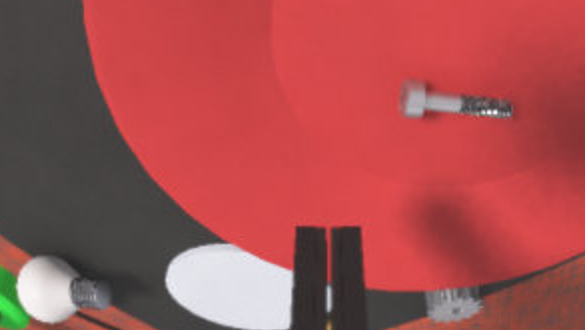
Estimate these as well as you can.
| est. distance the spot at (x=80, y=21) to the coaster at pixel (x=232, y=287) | 14.6 centimeters. |
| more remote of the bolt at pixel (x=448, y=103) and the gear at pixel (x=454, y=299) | The gear. |
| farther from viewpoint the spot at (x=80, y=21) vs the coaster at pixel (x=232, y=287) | The coaster at pixel (x=232, y=287). |
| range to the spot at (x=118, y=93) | 11.2 centimeters. |
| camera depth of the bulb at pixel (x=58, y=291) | 20.2 centimeters. |
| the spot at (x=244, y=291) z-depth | 21.9 centimeters. |
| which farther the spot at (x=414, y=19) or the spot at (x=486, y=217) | The spot at (x=486, y=217). |
